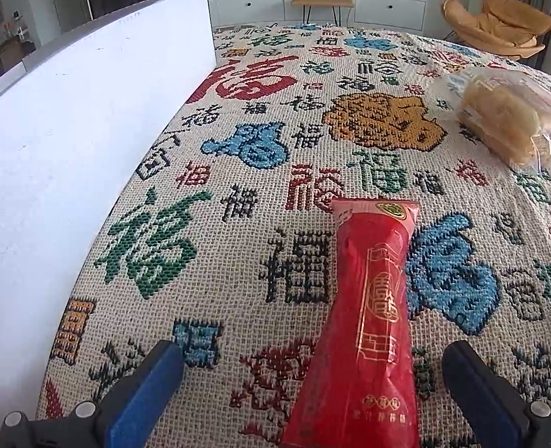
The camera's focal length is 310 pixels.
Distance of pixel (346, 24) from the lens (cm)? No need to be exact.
216 cm

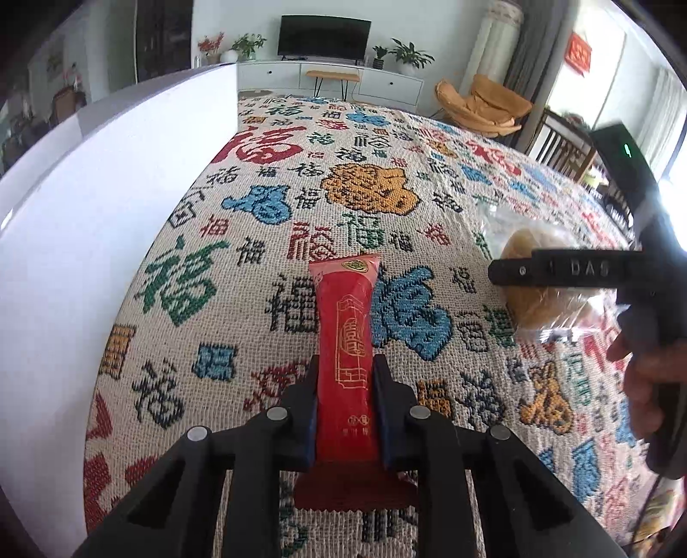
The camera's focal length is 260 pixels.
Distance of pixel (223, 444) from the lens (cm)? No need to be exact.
7 cm

